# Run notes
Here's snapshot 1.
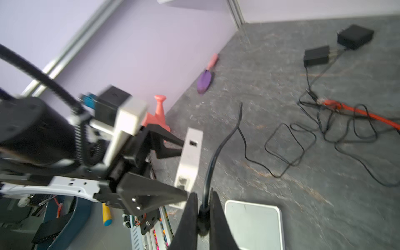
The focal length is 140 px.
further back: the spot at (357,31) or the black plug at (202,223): spot at (357,31)
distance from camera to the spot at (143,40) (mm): 549
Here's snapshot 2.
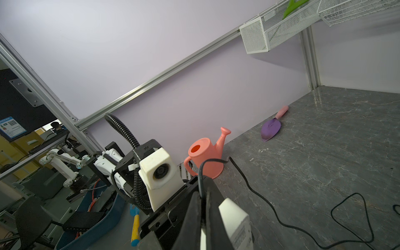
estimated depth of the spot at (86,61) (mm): 511
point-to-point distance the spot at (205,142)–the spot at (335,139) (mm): 397
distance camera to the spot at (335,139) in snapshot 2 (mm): 410
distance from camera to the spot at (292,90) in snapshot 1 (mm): 363
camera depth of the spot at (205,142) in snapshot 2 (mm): 526
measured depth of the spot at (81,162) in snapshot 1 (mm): 162
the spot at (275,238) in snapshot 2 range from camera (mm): 300
